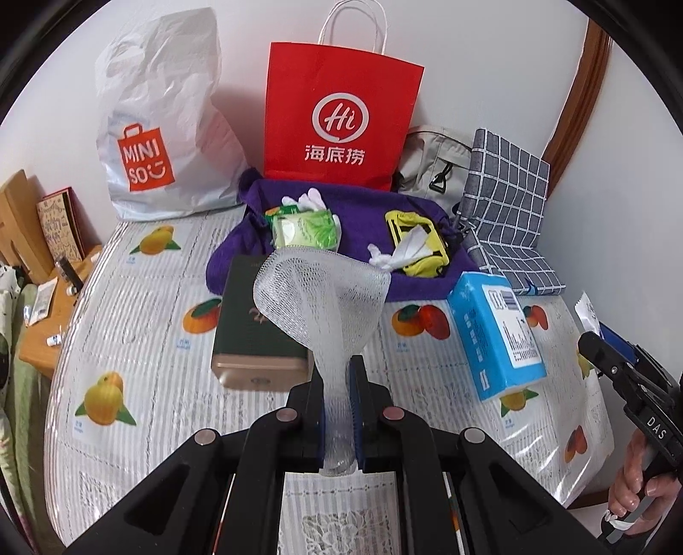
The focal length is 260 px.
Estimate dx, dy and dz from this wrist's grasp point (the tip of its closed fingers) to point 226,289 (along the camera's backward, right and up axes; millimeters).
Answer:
(-96, -102, 41)

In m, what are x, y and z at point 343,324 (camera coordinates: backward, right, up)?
(-0.131, 0.003, -0.014)

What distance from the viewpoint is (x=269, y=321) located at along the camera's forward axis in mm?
213

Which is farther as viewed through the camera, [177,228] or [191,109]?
[177,228]

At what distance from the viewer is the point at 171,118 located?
0.214m

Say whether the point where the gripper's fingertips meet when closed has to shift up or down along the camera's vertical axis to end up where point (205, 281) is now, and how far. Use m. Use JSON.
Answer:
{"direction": "up", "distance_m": 0.054}

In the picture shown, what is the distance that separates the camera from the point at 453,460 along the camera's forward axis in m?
0.060

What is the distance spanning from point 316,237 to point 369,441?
267 mm

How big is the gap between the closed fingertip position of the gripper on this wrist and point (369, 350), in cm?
15.9

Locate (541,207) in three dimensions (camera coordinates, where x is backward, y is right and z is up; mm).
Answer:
(-438, 463, 203)

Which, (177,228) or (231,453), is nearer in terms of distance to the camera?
(231,453)

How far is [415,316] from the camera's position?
32.2 cm

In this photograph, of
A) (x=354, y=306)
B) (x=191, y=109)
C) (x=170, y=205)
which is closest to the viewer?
(x=354, y=306)

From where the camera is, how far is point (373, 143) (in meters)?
0.368

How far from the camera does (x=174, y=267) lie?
303 mm

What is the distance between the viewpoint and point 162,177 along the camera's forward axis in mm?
273

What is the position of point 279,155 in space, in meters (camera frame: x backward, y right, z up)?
(-0.371, -0.093, 0.227)

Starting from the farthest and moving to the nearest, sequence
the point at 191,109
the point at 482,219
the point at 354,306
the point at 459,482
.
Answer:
the point at 482,219, the point at 191,109, the point at 354,306, the point at 459,482

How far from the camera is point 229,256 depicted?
0.282 meters

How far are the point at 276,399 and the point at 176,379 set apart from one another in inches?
4.23

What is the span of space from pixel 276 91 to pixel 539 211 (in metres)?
0.575

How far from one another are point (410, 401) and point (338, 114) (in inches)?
15.54

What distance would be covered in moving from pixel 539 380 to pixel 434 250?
0.229 metres

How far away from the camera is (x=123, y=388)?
19.7cm

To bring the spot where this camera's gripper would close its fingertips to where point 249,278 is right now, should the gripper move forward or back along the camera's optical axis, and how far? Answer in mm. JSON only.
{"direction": "forward", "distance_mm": 106}

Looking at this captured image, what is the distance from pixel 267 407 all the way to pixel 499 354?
0.804ft

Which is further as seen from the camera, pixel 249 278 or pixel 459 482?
pixel 249 278
